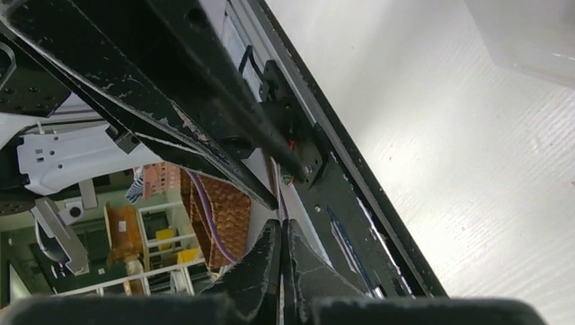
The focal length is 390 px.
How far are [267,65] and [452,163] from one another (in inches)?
13.69

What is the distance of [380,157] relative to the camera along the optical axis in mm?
397

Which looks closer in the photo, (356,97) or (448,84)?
(448,84)

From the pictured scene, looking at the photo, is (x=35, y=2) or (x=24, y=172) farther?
(x=24, y=172)

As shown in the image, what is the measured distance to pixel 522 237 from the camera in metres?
0.270

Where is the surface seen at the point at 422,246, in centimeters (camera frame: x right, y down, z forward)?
(12.7, 7.9, 36.2)

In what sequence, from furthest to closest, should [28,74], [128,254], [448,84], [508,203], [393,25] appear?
1. [128,254]
2. [393,25]
3. [448,84]
4. [508,203]
5. [28,74]

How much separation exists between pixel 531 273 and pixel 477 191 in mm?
68

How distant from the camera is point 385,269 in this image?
1.342 feet

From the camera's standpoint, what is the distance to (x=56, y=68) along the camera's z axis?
16.3 cm

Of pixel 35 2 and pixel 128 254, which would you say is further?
pixel 128 254

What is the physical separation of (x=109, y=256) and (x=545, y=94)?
5063 millimetres

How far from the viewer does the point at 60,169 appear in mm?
430

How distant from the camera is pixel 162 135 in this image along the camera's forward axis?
186 mm

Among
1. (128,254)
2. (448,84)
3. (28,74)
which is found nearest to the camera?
(28,74)

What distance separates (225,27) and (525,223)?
2.114 ft

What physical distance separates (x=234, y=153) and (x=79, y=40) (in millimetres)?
72

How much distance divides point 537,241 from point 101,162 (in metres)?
0.427

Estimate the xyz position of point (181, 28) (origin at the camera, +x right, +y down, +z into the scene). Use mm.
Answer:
(-42, -52, 154)

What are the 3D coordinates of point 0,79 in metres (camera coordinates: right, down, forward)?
(-0.181, -0.052, 0.245)

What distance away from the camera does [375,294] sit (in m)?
0.434

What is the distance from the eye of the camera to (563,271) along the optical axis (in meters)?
0.247

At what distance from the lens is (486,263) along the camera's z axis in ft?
0.984
